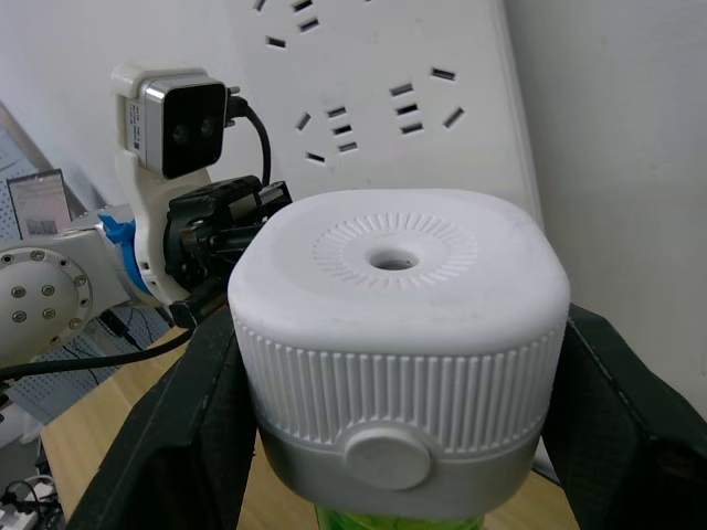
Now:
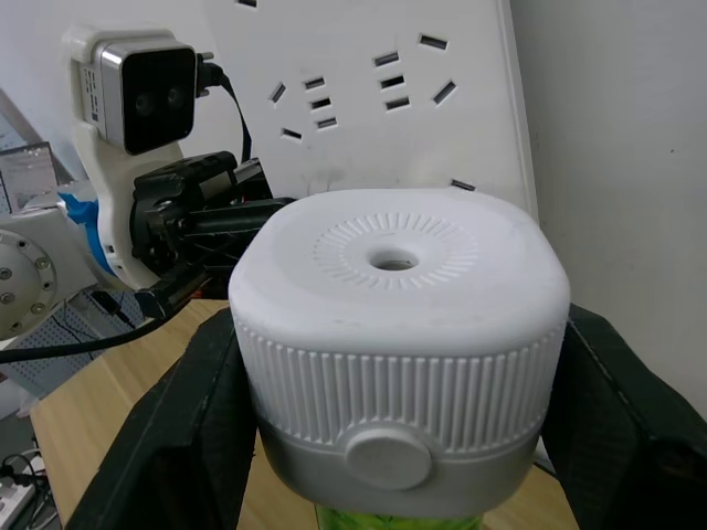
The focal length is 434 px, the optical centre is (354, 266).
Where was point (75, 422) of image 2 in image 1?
[86, 442]
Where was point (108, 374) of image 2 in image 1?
[119, 395]
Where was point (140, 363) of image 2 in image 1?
[150, 383]
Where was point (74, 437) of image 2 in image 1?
[85, 457]
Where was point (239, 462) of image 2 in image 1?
on the gripper
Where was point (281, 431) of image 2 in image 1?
on the gripper
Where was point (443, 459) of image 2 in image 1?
on the gripper
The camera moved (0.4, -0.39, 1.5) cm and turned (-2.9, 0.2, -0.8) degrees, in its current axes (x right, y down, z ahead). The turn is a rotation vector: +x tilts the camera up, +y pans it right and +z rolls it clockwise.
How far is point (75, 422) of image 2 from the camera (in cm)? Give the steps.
In image 1: (86, 442)
Lens distortion: small
Corrected for the turn = (86, 442) rotated by (2.9, -0.2, 0.8) degrees = (87, 414)
Parallax in x = 87 - 75 = 12 px
Pixels from centre = 87 - 354 = -267 px
Depth = (focal length * move right - pixels from centre * move ahead) / parallax = (434 * 0.4 - (-267) * 1.5) / 12 = (173.6 - (-400.5)) / 12 = 574.1 / 12 = 47.8 cm
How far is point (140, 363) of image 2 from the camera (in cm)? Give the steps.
In image 1: (150, 383)
Lens distortion: small
Corrected for the turn = (150, 383) rotated by (2.9, -0.2, 0.8) degrees = (149, 357)
Parallax in x = 149 - 140 = 9 px, too small to triangulate
Depth: about 52.4 cm
